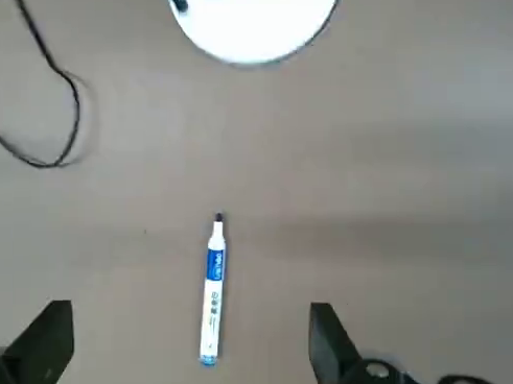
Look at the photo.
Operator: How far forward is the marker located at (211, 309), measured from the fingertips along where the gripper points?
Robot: Around 187 millimeters forward.
